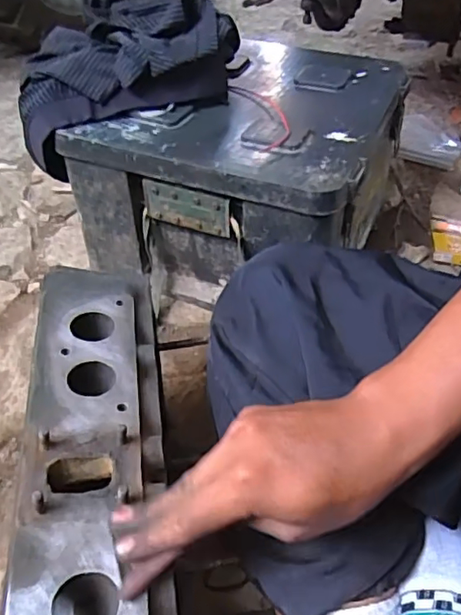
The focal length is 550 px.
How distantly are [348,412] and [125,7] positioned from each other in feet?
2.215

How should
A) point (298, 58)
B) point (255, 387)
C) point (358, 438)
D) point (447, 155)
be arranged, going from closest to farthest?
point (358, 438) → point (255, 387) → point (298, 58) → point (447, 155)

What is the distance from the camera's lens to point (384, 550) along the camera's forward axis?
0.378 m

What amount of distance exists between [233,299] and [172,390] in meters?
0.237

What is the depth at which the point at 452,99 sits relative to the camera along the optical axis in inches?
48.80

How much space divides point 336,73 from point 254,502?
646mm

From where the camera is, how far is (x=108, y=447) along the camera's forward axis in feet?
1.273

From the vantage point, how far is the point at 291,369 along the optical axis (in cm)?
40.4

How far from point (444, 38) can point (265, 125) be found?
1.826 ft

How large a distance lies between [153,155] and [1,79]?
3.309 feet

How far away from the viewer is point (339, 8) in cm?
104.2

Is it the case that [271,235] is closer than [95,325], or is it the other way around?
[95,325]

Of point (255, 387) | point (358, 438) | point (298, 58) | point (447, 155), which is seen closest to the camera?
point (358, 438)

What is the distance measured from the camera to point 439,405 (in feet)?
1.050

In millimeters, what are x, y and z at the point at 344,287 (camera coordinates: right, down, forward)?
(89, -16, 420)

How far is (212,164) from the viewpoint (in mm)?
597

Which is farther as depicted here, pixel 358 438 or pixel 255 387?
pixel 255 387

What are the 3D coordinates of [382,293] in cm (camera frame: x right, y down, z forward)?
(11.8, -1.2, 41.8)

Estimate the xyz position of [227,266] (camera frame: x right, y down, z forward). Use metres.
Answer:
(-0.001, -0.055, 0.716)

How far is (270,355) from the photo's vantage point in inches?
16.08

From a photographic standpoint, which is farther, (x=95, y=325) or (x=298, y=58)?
(x=298, y=58)

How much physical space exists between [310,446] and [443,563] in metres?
0.170

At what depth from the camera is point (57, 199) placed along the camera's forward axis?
99.6 centimetres
